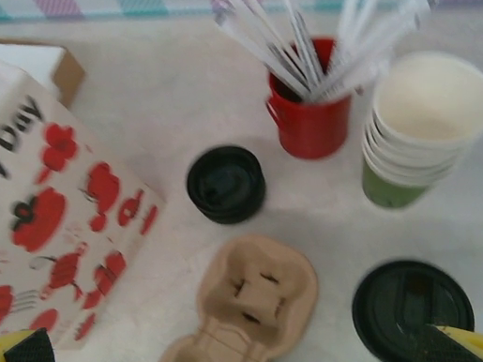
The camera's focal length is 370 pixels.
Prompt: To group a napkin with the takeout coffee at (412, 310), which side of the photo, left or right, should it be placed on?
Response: Right.

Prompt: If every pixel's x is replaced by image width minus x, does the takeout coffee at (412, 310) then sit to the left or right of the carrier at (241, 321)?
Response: Left.

